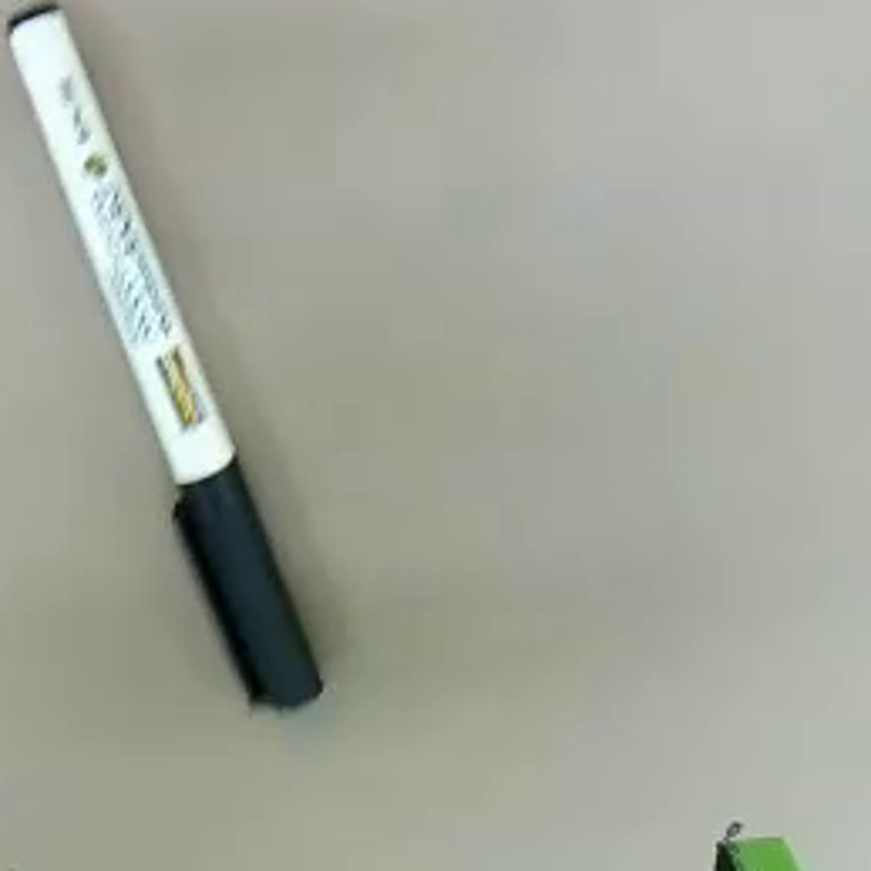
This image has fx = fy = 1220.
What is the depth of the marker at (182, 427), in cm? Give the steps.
Physical span ≈ 14.0 cm
Opposite edges: (27, 12), (288, 708)
Span in the image = √((288 − 27)² + (708 − 12)²) = 743 px
Depth = focal length × physical span ÷ span in the image = 1220 × 14.0 ÷ 743 = 23.0 cm
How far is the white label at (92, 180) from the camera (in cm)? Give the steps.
Physical span ≈ 8.9 cm
Opposite edges: (29, 18), (207, 472)
Span in the image = √((207 − 29)² + (472 − 18)²) = 488 px
Depth = focal length × physical span ÷ span in the image = 1220 × 8.9 ÷ 488 = 22.2 cm
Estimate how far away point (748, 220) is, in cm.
21.4
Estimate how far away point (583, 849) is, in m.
0.26
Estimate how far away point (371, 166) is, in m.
0.21
